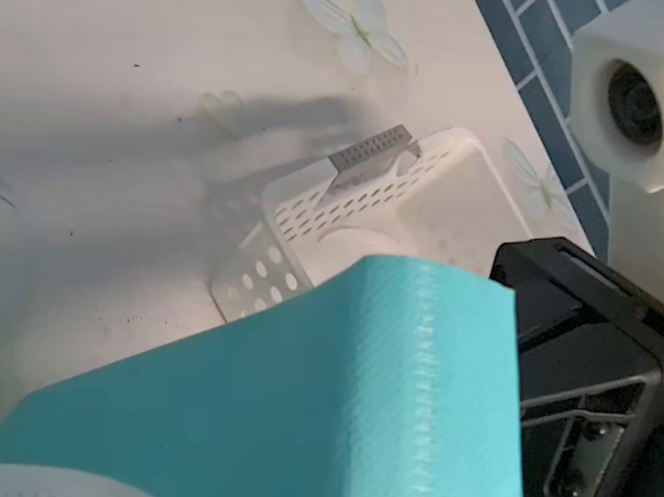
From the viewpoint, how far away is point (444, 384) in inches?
4.37

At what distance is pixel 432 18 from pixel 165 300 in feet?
1.422

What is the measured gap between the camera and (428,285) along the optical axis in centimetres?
12.1

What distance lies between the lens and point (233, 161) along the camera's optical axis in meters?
0.445

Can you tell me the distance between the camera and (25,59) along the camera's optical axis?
0.383 meters

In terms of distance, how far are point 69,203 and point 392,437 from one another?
30.3cm

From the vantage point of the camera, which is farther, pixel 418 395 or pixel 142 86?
pixel 142 86

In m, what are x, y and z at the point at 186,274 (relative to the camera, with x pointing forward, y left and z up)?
(0.386, 0.086, -0.016)

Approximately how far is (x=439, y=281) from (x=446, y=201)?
0.391 meters

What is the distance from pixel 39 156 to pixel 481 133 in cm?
42.0

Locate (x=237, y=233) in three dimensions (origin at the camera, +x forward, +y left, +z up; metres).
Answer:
(0.423, 0.060, 0.006)

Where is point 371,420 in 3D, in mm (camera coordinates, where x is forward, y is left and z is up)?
(104, -6, -26)

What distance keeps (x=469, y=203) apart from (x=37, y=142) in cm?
29.2

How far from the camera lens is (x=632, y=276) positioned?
0.633 ft

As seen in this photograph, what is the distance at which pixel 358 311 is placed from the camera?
0.384ft

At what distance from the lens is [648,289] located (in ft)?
0.619

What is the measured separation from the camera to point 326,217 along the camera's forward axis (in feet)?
1.438

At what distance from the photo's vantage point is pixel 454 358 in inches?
4.52

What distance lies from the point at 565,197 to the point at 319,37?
312mm
